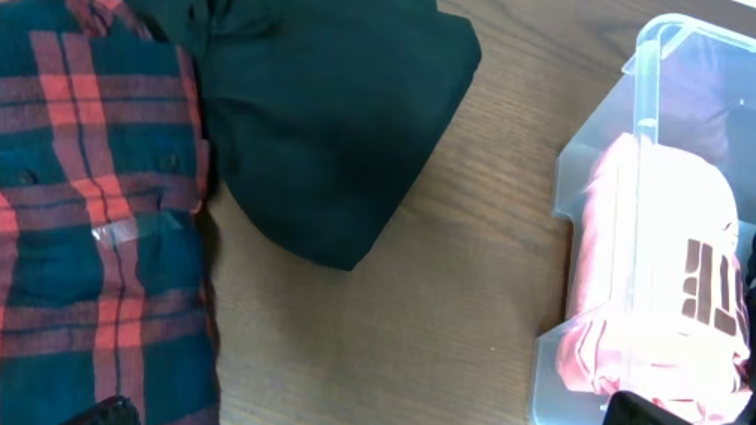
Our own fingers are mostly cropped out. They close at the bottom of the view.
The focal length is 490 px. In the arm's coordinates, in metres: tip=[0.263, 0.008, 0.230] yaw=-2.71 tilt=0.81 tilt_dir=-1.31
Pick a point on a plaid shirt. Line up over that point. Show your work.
Plaid shirt: at (44, 156)
Where the gripper would land: (295, 417)
Gap right in the image: about -0.150 m
Gap up in the image: about 0.137 m
Image right, in the arm's axes = (cos(yaw), sin(yaw)) = (cos(-2.71), sin(-2.71)) = (-0.908, -0.418)
Image up, in the arm's axes = (-sin(yaw), cos(yaw)) = (0.418, -0.908)
Move = gap right * image right + gap up * image up = -0.150 * (-0.908, -0.418) + 0.137 * (0.418, -0.908) = (0.193, -0.062) m
New position = tip + move = (0.263, 0.008) + (0.193, -0.062) = (0.456, -0.054) m
Length of the move = sqrt(0.193^2 + (-0.062)^2) = 0.203 m
Lined up to begin with (within 0.02 m)? 0.203 >= 0.02, so no
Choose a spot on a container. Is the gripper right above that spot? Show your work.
Container: at (719, 96)
Where the gripper would land: (295, 417)
Gap right in the image: about 0.269 m
Gap up in the image: about 0.205 m
Image right, in the arm's axes = (cos(yaw), sin(yaw)) = (cos(-2.71), sin(-2.71)) = (-0.908, -0.418)
Image up, in the arm's axes = (-sin(yaw), cos(yaw)) = (0.418, -0.908)
Move = gap right * image right + gap up * image up = 0.269 * (-0.908, -0.418) + 0.205 * (0.418, -0.908) = (-0.159, -0.299) m
New position = tip + move = (0.263, 0.008) + (-0.159, -0.299) = (0.104, -0.291) m
Length of the move = sqrt((-0.159)^2 + (-0.299)^2) = 0.339 m
Lined up (within 0.02 m)? 0.339 >= 0.02, so no
